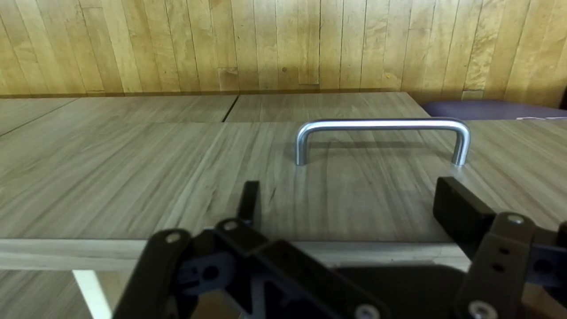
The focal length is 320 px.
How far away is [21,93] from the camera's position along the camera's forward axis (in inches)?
38.36

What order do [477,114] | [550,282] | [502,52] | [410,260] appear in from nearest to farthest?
[550,282] < [410,260] < [477,114] < [502,52]

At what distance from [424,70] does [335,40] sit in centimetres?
25.9

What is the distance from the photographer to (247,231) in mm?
113

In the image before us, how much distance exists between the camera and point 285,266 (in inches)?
3.47

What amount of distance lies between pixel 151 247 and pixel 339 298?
0.206 ft

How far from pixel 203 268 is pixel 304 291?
49mm

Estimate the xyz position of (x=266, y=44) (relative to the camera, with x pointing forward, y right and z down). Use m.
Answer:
(0.896, -0.054, -0.319)

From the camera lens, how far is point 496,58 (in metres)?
0.871

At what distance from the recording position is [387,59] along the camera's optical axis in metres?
0.890

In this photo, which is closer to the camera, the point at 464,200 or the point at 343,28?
the point at 464,200

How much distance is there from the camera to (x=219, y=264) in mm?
115

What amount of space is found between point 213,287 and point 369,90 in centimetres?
88.2

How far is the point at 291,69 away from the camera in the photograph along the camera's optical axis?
0.917 metres

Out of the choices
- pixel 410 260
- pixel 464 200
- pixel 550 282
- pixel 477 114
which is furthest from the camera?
pixel 477 114

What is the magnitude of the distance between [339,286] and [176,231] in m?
0.060

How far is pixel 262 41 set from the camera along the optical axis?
89.3cm

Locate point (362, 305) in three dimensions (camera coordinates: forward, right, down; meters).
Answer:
(0.072, 0.017, 0.032)

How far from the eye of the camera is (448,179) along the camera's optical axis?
0.152 m

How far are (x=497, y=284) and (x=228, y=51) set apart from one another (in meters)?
0.918

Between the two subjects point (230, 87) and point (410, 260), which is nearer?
point (410, 260)

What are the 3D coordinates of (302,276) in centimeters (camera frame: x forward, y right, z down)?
(8.5, 0.4, 3.1)

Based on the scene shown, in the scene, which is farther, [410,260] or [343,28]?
[343,28]
